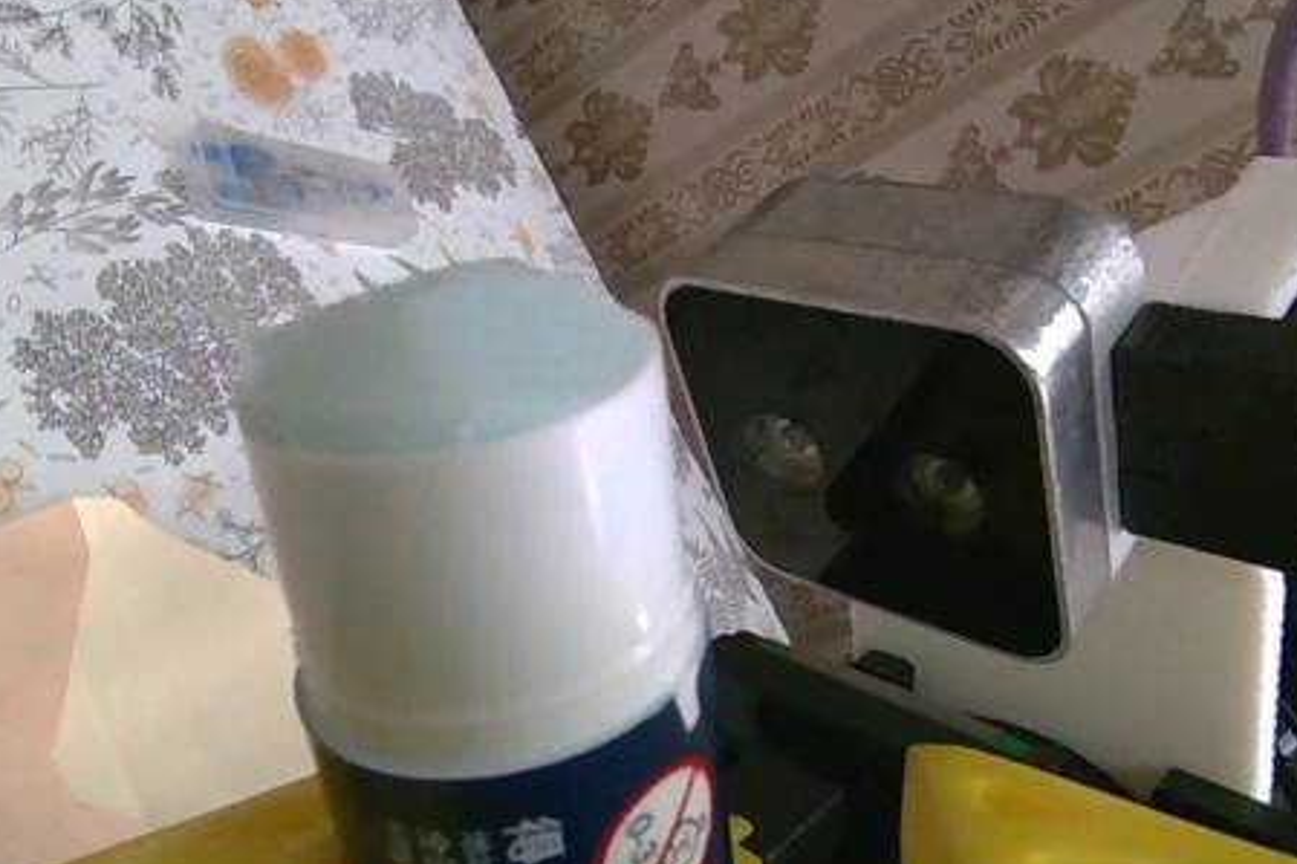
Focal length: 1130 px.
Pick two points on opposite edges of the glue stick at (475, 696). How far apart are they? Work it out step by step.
True size: about 2.3 cm
Endpoints: (306, 724), (705, 660)
Apparent size = sqrt((705 - 306)^2 + (724 - 660)^2) = 404 px
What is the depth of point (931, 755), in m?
0.089
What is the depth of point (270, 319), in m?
0.496
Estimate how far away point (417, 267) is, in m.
0.593
